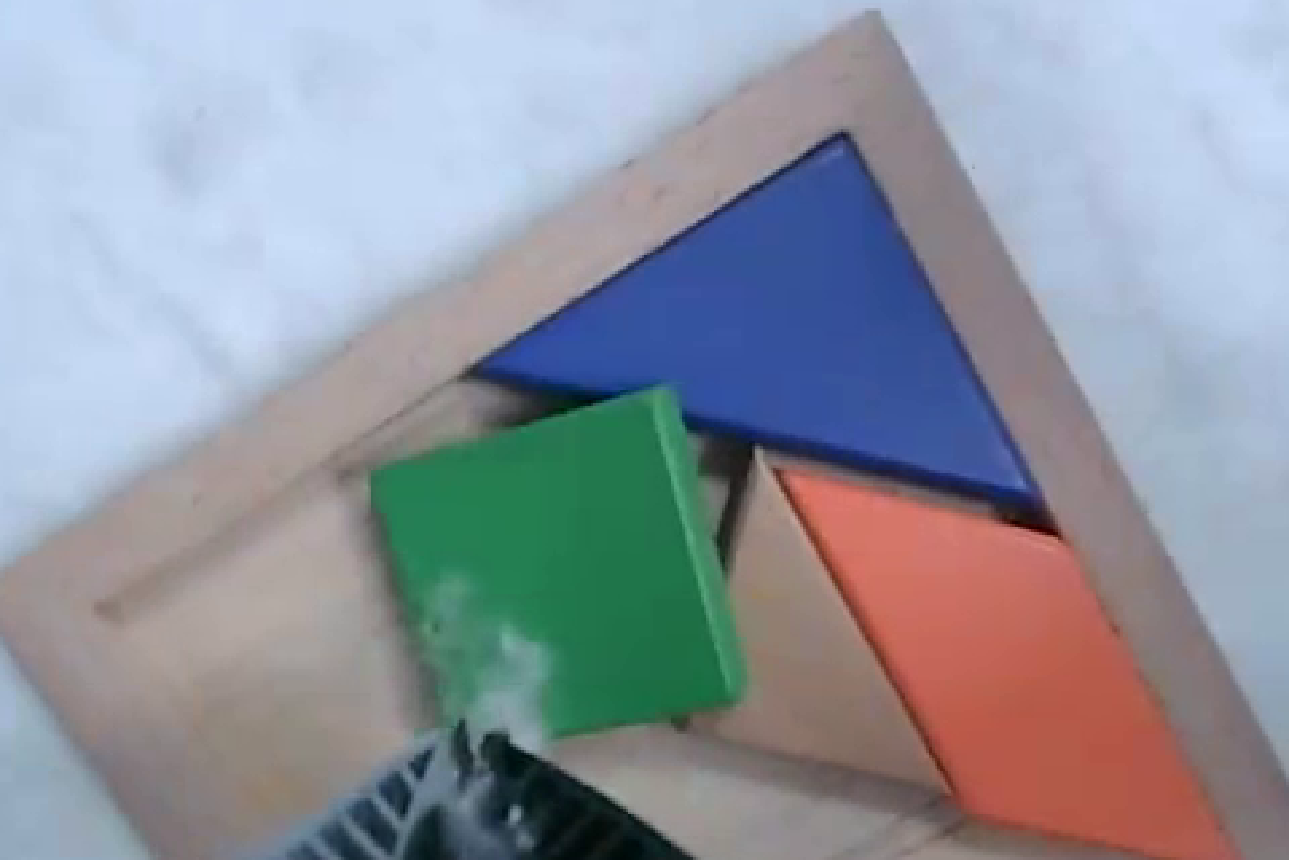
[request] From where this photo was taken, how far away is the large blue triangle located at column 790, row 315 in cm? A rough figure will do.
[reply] 14 cm
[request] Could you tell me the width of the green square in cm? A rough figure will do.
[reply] 4 cm
